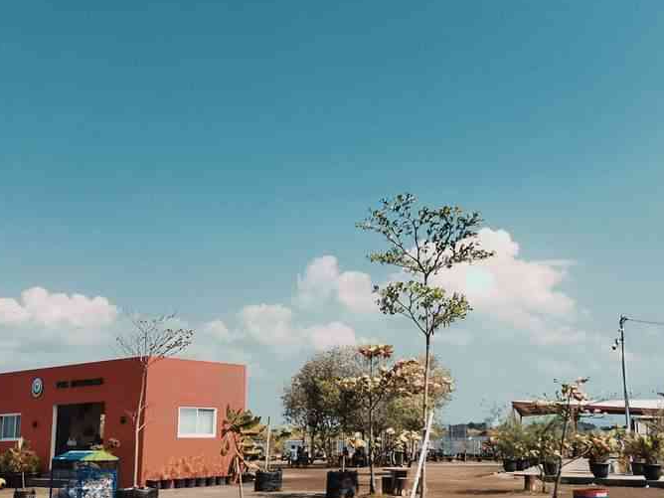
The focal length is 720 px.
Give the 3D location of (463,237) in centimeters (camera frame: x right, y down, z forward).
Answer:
(213, -18, 1155)

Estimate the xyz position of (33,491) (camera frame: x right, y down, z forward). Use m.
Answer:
(-8.21, 6.72, 20.08)

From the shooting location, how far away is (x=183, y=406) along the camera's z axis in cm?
2996

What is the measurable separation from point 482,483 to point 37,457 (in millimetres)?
19257

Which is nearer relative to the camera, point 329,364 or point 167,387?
point 167,387

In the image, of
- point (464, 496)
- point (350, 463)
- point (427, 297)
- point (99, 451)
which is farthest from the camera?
point (350, 463)

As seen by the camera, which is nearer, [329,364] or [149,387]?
[149,387]

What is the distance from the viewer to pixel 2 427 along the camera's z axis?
115ft

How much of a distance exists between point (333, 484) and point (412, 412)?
60.7 feet

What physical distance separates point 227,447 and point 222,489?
585 inches

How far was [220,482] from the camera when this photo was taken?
30983 millimetres

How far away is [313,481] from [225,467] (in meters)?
4.09

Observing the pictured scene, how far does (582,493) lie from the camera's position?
18148mm

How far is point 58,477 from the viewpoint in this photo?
19821 mm

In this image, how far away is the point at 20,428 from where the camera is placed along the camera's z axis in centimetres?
3414

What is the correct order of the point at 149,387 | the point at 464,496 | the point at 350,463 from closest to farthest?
the point at 464,496 → the point at 149,387 → the point at 350,463

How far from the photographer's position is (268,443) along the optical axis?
15332 millimetres

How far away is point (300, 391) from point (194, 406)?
72.8 ft

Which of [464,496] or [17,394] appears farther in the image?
[17,394]

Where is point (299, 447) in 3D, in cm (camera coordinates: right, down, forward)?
(-253, 1577, 5636)

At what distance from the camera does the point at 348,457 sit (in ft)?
172

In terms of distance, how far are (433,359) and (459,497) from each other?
32208 millimetres

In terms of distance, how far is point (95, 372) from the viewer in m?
31.3
